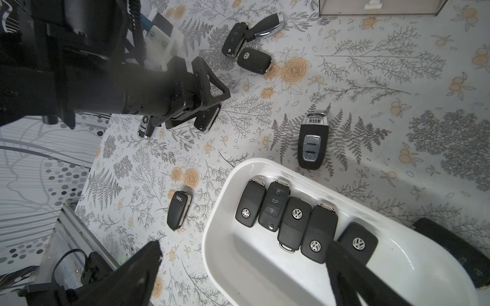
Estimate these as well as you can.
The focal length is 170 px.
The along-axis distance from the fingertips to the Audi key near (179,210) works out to 176 mm.
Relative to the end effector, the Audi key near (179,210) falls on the left.
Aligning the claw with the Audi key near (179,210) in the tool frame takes 118 mm left and 142 mm down.
